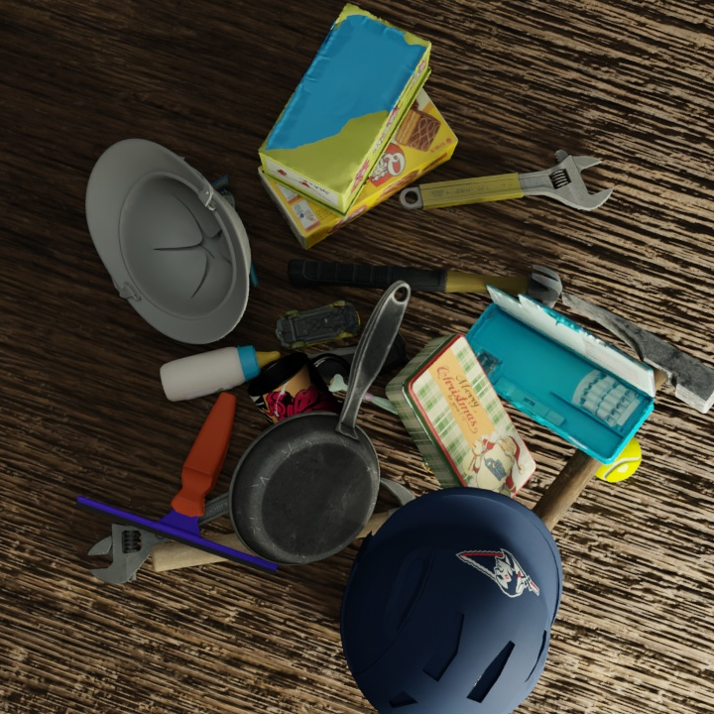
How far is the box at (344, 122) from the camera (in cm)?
108.1
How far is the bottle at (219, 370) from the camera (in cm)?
111.2
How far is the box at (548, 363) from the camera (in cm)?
102.8
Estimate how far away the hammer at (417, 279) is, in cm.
111.0
